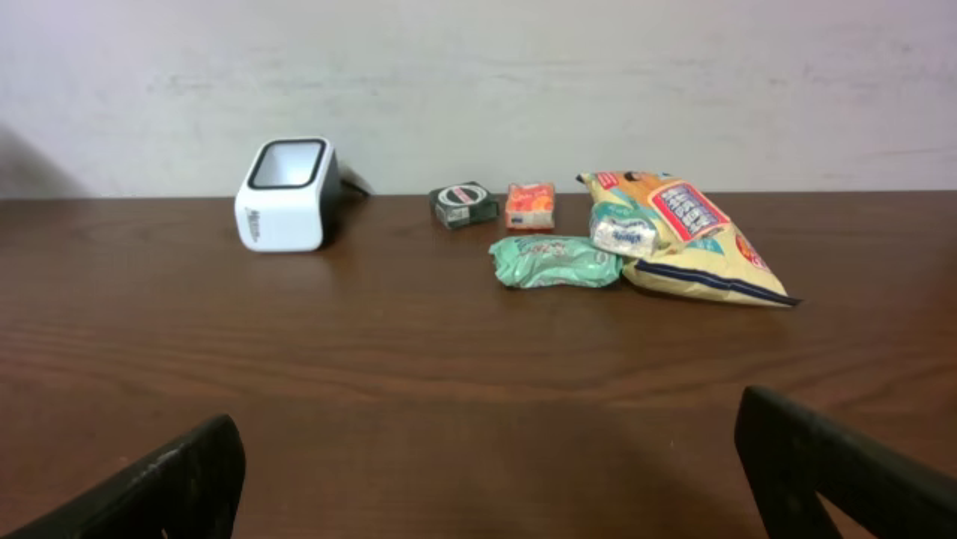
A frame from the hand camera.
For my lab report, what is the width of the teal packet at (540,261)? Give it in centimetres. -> 4.1 cm
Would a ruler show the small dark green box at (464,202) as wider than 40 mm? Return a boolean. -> True
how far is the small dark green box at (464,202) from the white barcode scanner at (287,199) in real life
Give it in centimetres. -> 17.9 cm
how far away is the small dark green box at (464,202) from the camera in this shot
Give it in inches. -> 20.6 in
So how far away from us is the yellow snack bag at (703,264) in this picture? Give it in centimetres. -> 37.3 cm
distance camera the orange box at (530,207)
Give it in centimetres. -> 49.7 cm
